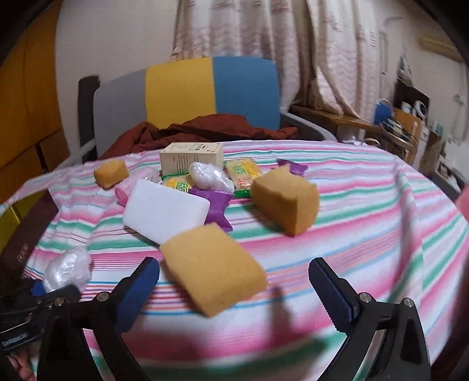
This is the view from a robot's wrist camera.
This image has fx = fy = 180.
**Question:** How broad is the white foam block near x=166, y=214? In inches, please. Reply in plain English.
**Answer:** The span of the white foam block near x=166, y=214 from edge to edge is 2.2 in.

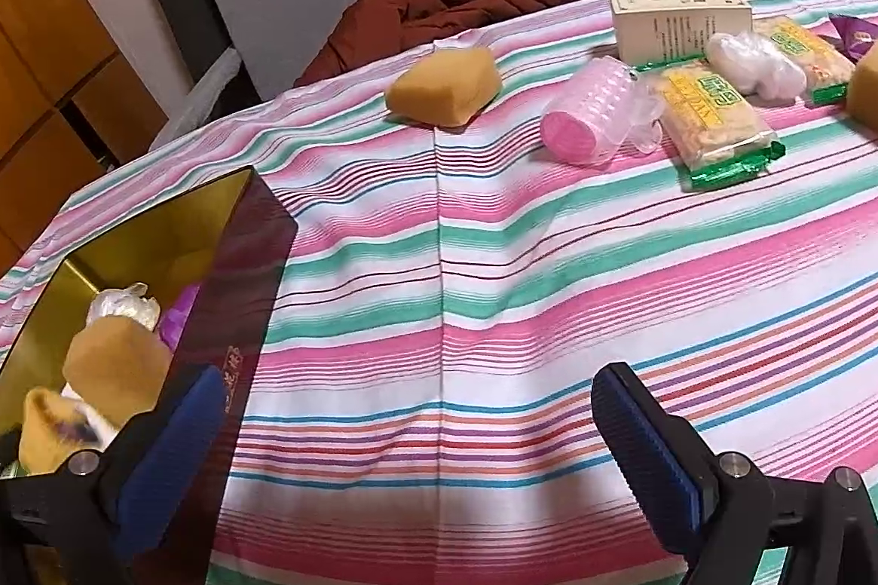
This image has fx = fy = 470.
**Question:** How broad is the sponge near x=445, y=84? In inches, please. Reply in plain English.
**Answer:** The span of the sponge near x=445, y=84 from edge to edge is 3.1 in.

